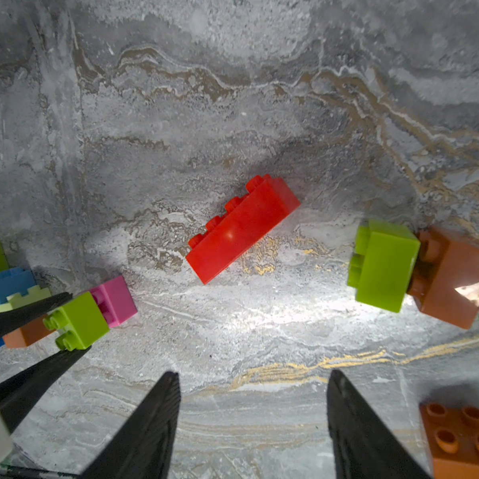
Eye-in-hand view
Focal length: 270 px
the red brick z-depth (cm)	13.6
the red brick vert. offset from the tool axis, wrist cam (cm; positive means down)	-3.0
sideways offset of the red brick from fingertips (cm; use signs: + is right)	-0.8
